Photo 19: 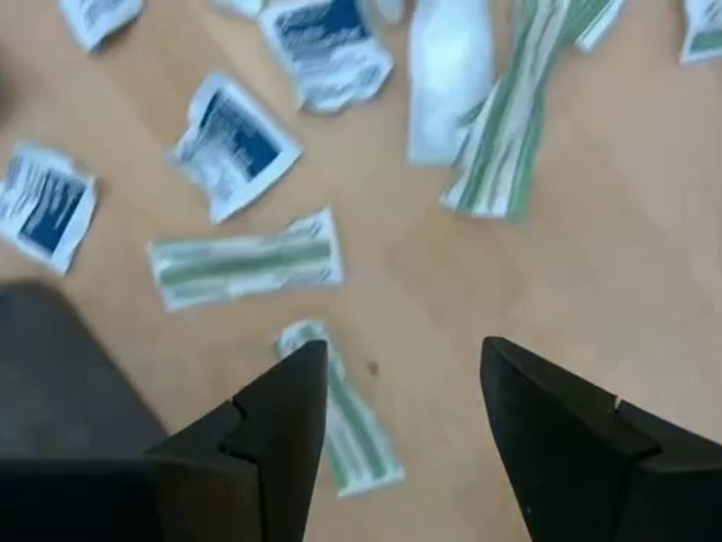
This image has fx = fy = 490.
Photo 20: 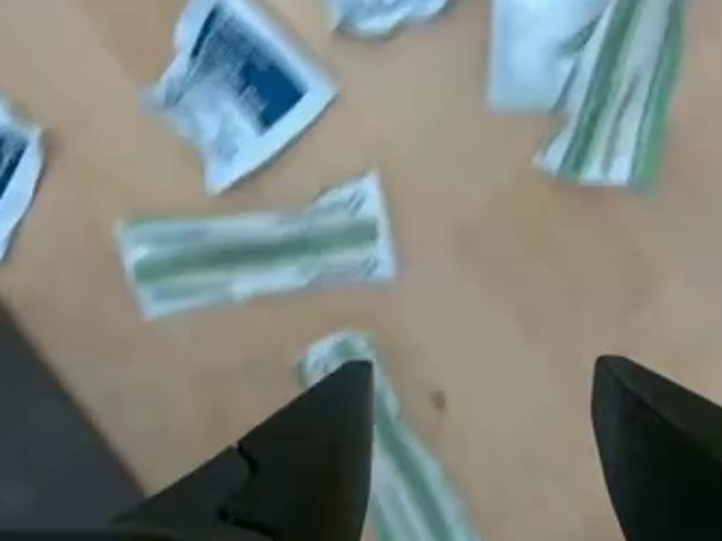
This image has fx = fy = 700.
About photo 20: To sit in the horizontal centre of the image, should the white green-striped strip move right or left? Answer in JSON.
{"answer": "right"}

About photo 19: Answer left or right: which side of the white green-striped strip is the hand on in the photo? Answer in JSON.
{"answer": "right"}

